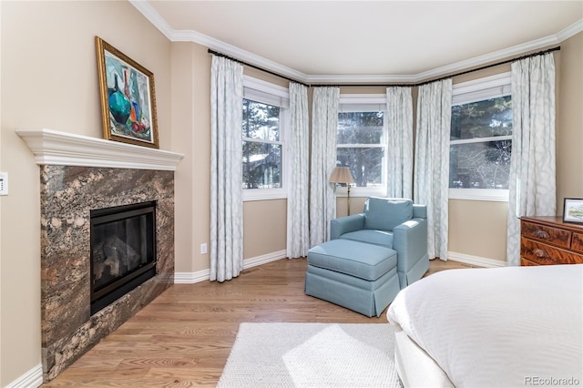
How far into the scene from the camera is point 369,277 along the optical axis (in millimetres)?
2121

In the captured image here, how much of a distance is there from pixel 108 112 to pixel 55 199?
755 millimetres

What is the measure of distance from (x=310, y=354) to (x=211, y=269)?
1574mm

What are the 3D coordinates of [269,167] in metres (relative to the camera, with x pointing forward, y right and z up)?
(3.63, -0.30, 0.37)

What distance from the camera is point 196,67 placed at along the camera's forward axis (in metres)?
2.79

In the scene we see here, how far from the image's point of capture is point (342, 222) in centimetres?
296

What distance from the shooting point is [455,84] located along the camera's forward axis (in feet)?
11.3

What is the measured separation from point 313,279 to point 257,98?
2290mm

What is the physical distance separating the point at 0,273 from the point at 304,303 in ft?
6.42

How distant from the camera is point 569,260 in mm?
2145

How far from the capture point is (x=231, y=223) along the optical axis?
117 inches

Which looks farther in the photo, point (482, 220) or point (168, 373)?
point (482, 220)

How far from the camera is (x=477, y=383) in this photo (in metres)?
0.71

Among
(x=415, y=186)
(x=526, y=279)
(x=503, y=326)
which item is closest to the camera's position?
(x=503, y=326)

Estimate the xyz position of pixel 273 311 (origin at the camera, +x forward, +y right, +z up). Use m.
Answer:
(2.24, -0.15, -0.99)

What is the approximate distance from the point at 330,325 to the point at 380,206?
1693 millimetres

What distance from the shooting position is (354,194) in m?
3.93

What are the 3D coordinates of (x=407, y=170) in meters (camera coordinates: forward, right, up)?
(3.71, 1.62, 0.32)

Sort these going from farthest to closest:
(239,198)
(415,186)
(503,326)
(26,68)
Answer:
(415,186)
(239,198)
(26,68)
(503,326)

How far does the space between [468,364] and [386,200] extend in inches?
102

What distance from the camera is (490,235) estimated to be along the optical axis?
10.6ft

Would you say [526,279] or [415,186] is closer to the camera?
[526,279]

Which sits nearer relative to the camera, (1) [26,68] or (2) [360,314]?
(1) [26,68]
